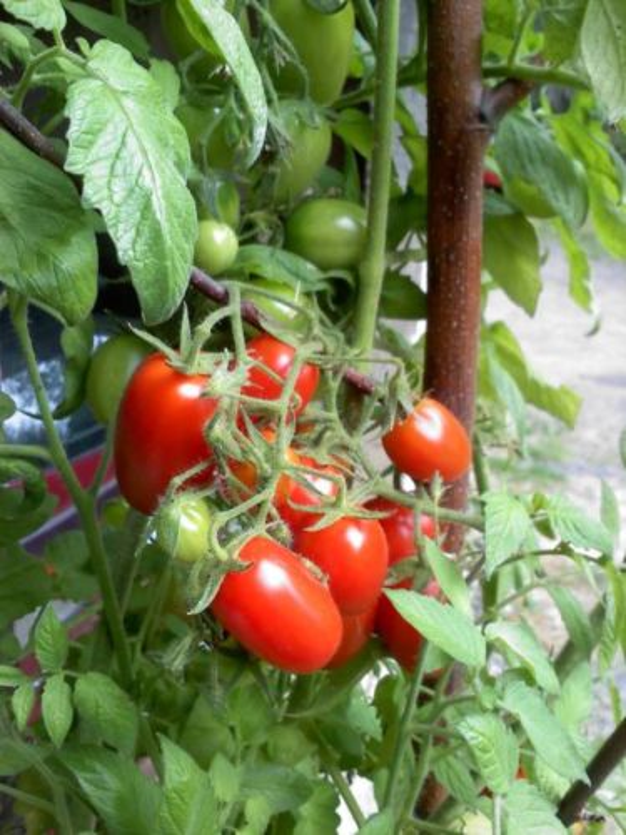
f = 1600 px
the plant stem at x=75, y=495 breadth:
0.3 inches
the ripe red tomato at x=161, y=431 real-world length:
2.4 inches
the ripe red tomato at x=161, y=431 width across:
1.5 inches
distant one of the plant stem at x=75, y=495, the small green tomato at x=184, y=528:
the plant stem
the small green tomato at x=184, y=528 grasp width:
1.0 inches
